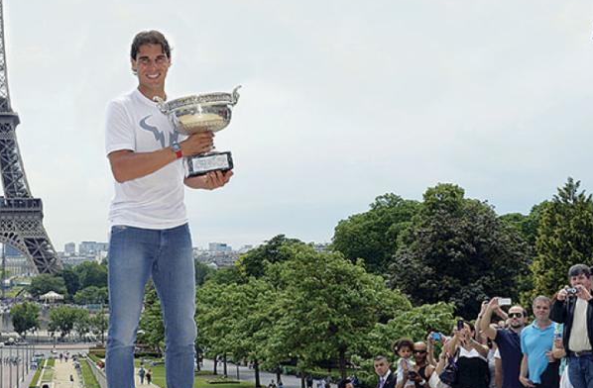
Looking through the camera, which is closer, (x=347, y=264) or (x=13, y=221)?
(x=347, y=264)

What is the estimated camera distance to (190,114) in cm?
428

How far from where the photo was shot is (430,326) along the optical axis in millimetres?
29782

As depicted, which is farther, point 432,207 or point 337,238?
point 337,238

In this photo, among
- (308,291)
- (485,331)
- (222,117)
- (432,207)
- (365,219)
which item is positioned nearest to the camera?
(222,117)

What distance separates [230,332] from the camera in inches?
1688

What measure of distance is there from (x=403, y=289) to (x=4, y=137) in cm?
4793

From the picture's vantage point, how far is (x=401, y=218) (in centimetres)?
6844

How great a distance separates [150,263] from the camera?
4485 millimetres

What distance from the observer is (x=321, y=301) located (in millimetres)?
31454

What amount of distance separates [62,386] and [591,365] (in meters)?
40.1

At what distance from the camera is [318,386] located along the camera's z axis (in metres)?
37.0

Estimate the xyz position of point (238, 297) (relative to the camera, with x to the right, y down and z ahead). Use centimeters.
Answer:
(-296, 523, 4389)

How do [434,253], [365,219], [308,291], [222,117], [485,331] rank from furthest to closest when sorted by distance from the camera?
1. [365,219]
2. [434,253]
3. [308,291]
4. [485,331]
5. [222,117]

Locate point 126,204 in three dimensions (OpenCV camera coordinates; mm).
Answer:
(-878, 55, 4407)

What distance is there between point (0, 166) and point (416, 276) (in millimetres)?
48028

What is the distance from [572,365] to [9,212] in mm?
73534

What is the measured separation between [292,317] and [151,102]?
28078 millimetres

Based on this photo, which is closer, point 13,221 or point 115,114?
point 115,114

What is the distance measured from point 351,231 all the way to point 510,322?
2367 inches

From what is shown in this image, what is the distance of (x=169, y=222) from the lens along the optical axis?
446 centimetres

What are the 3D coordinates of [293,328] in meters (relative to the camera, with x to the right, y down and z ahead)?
(-0.16, 4.84, 31.59)

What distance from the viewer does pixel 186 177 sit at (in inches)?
174
